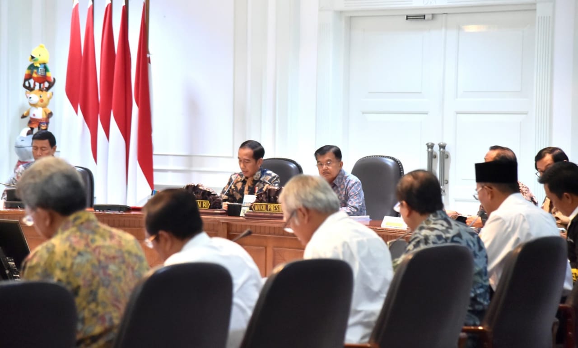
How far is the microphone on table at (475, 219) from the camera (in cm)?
811.7
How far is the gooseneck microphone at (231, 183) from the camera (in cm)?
994.9
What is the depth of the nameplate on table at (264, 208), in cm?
835.2
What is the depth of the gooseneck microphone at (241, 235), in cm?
530.9
